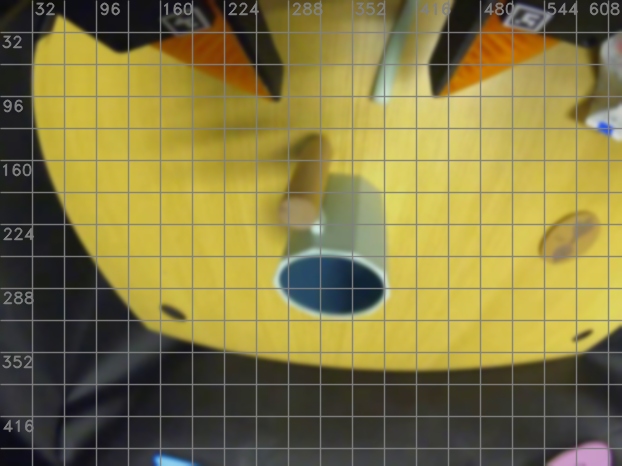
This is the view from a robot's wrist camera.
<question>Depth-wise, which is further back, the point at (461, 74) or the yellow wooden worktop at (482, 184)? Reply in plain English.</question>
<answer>Probably the yellow wooden worktop at (482, 184).</answer>
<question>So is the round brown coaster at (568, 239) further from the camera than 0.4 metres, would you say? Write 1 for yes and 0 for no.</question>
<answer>0</answer>
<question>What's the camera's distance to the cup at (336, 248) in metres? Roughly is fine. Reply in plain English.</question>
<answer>The camera is 0.17 metres from the cup at (336, 248).</answer>
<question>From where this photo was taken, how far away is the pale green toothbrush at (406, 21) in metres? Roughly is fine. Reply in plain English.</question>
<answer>Somewhere near 0.14 metres.</answer>
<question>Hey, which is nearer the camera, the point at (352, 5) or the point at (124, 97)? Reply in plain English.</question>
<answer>It looks like the point at (352, 5) is nearer.</answer>
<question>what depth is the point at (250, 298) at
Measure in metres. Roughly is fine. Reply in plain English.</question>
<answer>Depth: 0.41 metres.</answer>
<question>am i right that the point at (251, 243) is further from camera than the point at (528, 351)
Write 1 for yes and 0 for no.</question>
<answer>0</answer>
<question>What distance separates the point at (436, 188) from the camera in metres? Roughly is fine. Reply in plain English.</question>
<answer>Depth: 0.24 metres.</answer>
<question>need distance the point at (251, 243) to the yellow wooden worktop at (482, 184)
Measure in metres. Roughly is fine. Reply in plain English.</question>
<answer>0.25 metres</answer>
